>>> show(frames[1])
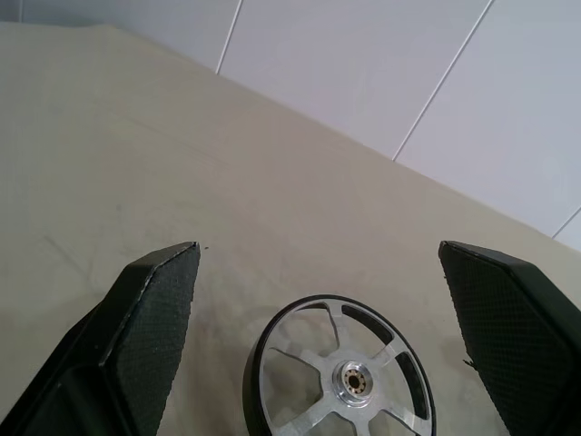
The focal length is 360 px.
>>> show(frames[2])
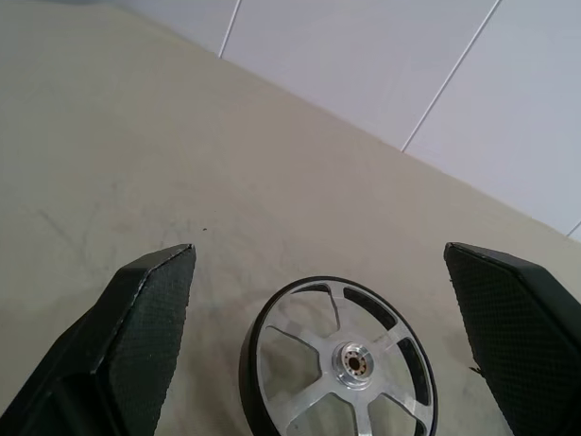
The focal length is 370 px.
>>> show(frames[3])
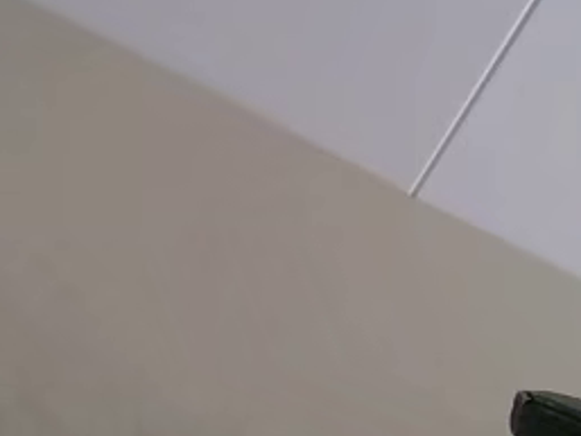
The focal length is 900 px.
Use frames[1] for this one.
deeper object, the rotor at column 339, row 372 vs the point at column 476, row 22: the point at column 476, row 22
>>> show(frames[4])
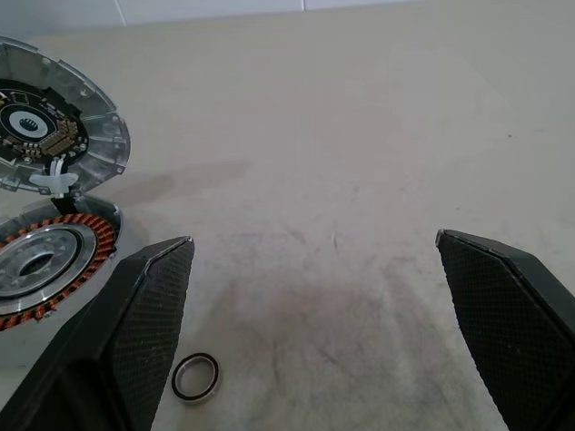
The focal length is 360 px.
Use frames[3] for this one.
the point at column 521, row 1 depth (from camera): 704 millimetres
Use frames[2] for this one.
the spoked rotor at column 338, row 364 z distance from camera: 142 millimetres
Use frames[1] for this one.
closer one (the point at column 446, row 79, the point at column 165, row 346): the point at column 165, row 346
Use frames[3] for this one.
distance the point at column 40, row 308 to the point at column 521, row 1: 527 millimetres
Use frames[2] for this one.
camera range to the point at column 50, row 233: 172 millimetres
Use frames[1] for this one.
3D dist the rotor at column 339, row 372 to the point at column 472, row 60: 659 millimetres
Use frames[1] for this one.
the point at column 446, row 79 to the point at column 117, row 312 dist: 708 millimetres
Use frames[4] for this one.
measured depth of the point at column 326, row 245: 185 millimetres
